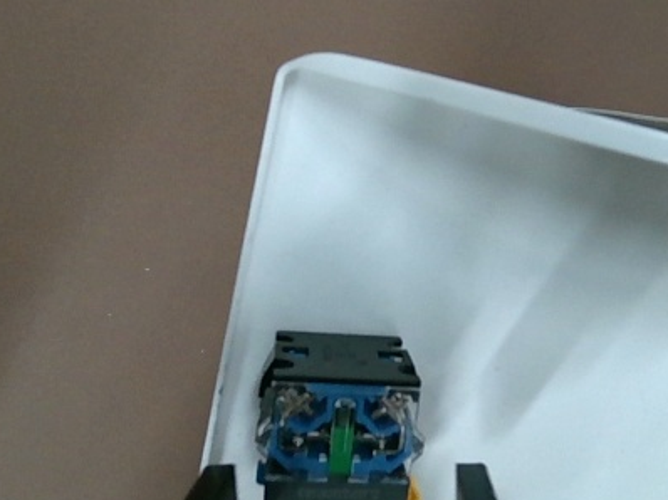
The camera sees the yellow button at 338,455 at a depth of 5.8 in.
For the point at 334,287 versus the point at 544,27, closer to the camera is the point at 334,287.
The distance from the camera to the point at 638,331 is 7.0 in.
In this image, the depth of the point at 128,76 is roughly 13.8 in.
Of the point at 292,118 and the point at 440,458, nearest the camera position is the point at 292,118.
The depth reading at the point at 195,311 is 15.3 in.
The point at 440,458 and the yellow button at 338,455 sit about 2.2 in from each other.
